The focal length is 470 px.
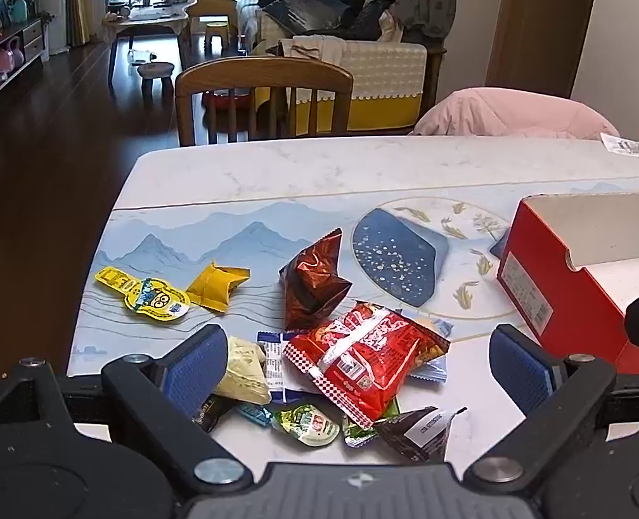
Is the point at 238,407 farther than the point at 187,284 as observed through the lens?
No

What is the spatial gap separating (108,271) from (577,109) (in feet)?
3.467

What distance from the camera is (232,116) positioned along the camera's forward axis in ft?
7.856

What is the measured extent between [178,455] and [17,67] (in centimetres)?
410.8

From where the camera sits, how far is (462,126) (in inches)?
41.23

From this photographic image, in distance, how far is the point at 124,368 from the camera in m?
0.094

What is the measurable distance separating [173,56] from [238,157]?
337.9 centimetres

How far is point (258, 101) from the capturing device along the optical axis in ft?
7.470

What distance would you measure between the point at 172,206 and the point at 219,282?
19.6 cm

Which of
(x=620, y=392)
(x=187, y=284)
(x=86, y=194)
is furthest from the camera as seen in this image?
(x=86, y=194)

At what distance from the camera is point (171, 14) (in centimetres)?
319.4

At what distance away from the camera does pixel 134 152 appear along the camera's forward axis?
7.720ft

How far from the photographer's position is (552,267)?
0.427 metres

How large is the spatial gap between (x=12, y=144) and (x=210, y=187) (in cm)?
244.2

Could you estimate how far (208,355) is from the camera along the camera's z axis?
0.127m

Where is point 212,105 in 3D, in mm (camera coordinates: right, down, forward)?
(-638, -884, 2625)

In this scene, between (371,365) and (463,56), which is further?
(463,56)

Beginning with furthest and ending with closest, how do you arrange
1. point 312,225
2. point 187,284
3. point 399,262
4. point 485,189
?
point 485,189 → point 312,225 → point 399,262 → point 187,284

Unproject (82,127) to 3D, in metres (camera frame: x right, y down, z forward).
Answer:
(-1.459, -0.769, 2.566)

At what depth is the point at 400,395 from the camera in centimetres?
40.3

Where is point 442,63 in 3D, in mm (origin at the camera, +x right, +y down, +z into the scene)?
(630, -1013, 2254)

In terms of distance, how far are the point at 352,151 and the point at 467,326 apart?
0.408m

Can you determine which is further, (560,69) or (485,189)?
(560,69)
